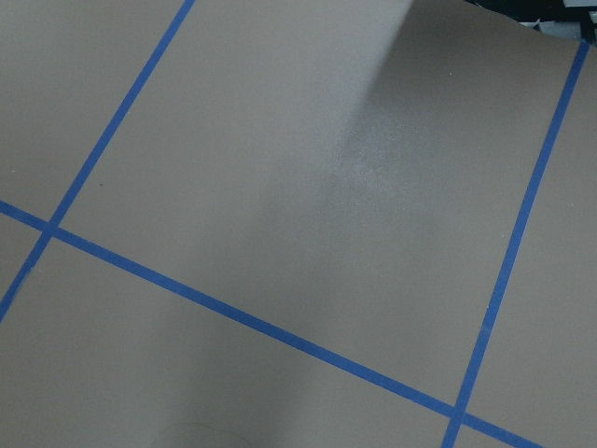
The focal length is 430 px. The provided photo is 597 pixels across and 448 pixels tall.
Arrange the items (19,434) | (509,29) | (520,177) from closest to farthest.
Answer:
1. (19,434)
2. (520,177)
3. (509,29)

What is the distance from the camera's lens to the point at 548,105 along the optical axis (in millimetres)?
442

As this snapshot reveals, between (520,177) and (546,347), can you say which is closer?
(546,347)

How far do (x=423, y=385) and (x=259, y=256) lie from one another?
18.5 cm

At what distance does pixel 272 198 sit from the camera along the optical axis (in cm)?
41.1

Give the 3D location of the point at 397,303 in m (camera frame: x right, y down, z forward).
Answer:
(0.090, 0.074, 0.392)

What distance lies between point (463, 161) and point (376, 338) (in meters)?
0.192

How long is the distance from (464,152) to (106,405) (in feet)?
1.320

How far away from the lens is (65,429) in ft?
1.184

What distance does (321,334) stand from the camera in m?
0.385

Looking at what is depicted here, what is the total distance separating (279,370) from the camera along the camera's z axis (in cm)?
37.7

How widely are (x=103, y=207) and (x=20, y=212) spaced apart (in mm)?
76

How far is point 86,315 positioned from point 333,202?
0.807ft

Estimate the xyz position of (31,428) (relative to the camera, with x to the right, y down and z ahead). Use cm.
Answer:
(-22.5, 17.4, 36.0)

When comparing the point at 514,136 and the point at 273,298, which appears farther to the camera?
the point at 514,136

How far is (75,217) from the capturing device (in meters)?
0.401

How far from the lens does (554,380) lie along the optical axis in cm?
38.2

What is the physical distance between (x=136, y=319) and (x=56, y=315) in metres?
0.071

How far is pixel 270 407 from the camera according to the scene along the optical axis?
370mm

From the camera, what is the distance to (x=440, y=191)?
16.44 inches

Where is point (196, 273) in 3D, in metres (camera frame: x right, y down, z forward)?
(-0.093, 0.047, 0.393)

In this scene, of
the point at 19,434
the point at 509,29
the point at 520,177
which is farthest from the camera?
the point at 509,29

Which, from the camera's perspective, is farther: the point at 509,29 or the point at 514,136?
the point at 509,29
